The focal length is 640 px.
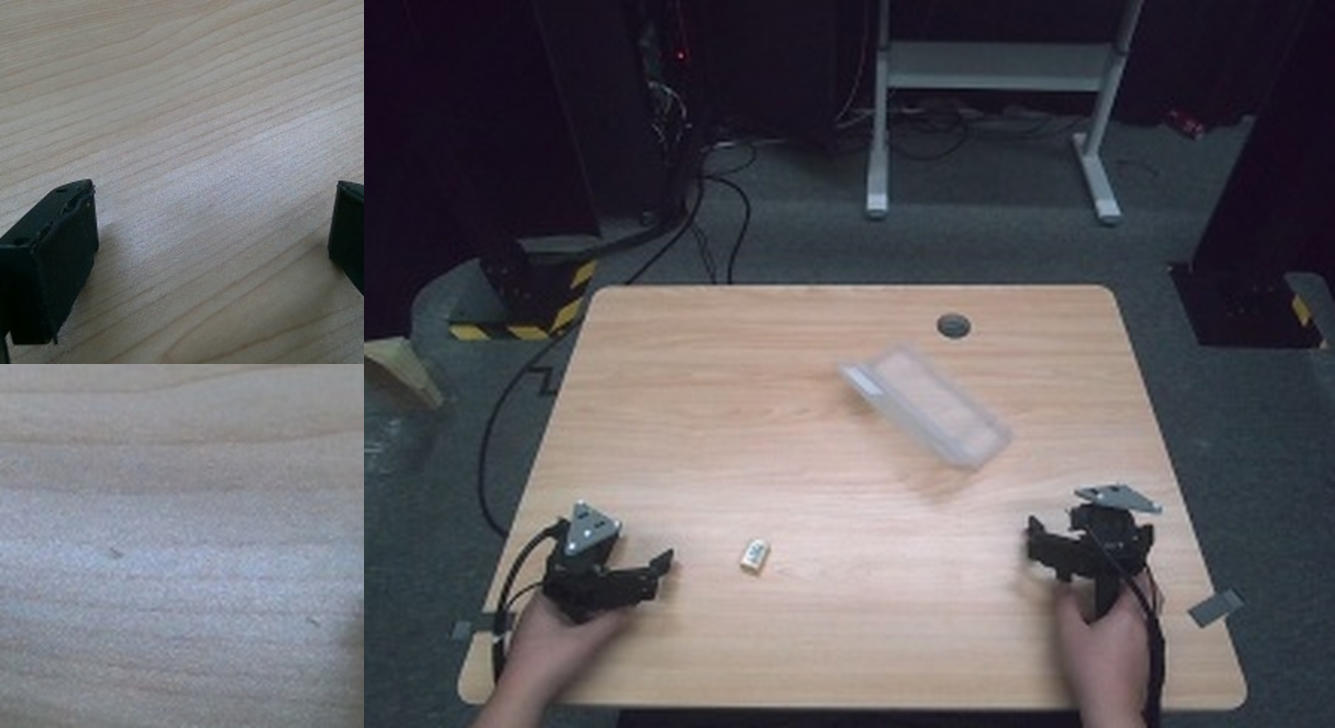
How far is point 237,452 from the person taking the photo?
0.119m

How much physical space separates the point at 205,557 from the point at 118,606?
0.057 feet

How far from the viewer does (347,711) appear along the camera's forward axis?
0.101 meters

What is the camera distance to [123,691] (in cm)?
9.7

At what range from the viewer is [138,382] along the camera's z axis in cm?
12.3

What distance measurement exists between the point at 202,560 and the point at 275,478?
0.022 metres

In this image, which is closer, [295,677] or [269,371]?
[295,677]

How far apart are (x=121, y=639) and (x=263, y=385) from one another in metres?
0.058

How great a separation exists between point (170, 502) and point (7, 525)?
29 millimetres

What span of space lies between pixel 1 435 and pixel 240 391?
0.153ft

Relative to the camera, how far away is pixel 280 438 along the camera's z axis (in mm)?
121

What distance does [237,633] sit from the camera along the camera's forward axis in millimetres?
104

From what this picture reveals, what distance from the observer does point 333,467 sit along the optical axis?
0.120m

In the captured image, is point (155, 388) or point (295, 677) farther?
point (155, 388)

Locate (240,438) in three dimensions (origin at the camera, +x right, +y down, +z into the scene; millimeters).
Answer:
(10, -20, 120)

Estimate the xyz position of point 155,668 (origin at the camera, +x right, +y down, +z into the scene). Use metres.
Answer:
(-0.004, 0.019, 0.100)

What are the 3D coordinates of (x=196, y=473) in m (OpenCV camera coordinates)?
(0.002, -0.013, 0.116)

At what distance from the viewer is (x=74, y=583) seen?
4.08 inches

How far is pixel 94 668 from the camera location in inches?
3.87

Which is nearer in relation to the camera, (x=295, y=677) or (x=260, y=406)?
(x=295, y=677)
